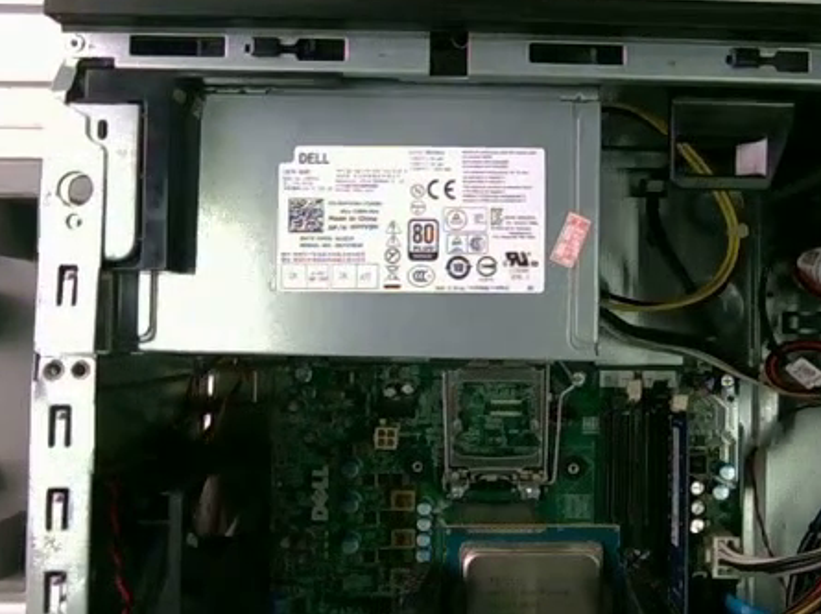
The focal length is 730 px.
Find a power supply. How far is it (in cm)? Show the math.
Position in the image: (401, 224)
Opposite edges: (198, 218), (591, 224)
Size in the image = sqrt((591 - 198)^2 + (224 - 218)^2) = 393 px
True size ≈ 11.4 cm
Distance = focal length * true size / size in the image = 730 * 11.4 / 393 = 21.2 cm
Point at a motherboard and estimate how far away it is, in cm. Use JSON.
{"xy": [344, 500], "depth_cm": 34.4}
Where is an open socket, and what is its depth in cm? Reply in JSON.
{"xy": [497, 425], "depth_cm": 35.1}
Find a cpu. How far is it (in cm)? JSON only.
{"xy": [532, 611], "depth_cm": 15.0}
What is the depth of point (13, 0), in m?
0.372
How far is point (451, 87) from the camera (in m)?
0.212
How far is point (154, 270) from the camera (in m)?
0.206
